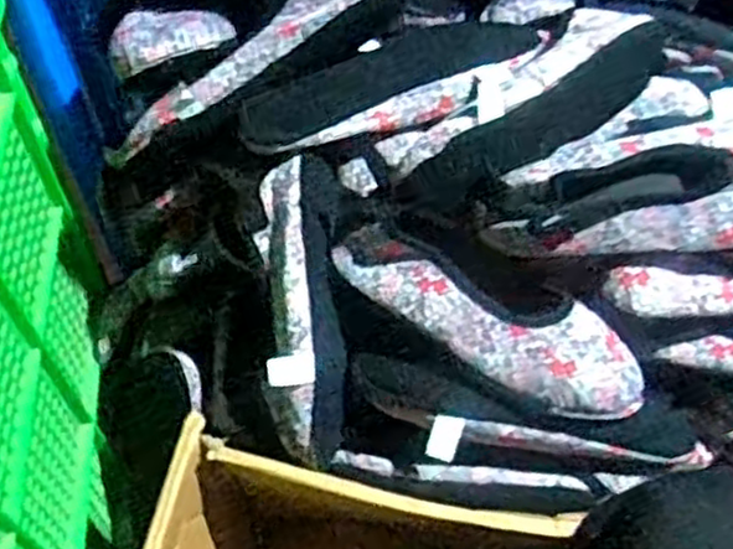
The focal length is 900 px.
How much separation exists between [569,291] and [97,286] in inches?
19.10

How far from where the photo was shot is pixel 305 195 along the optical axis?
2.295 feet

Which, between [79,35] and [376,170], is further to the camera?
[79,35]

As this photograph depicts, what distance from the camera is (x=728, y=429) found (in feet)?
2.39

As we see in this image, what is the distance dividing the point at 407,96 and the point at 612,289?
21.8 centimetres

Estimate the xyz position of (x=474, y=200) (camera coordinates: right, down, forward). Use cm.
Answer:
(8.1, -5.6, 67.7)

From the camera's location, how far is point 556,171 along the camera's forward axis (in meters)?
0.66

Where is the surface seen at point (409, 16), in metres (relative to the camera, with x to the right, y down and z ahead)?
(0.039, -0.228, 0.798)

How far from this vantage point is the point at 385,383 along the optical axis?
2.340 feet

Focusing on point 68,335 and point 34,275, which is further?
point 68,335

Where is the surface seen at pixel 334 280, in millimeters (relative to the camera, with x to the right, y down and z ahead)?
(-25, 5, 712)

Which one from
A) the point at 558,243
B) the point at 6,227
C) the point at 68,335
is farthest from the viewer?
the point at 68,335

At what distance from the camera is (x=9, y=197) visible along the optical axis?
73.5cm

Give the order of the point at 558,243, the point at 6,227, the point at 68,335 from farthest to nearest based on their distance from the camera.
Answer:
the point at 68,335 > the point at 6,227 > the point at 558,243

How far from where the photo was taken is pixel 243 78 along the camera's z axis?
2.304 feet

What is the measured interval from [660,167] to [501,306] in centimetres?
15.4

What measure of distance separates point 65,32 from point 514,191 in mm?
440

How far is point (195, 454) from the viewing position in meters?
0.70

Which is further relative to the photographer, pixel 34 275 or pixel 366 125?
pixel 34 275

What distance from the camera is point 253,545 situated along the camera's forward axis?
0.90m

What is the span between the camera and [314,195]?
0.70 meters

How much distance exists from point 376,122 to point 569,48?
0.16m

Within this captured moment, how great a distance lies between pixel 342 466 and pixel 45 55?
0.44 m
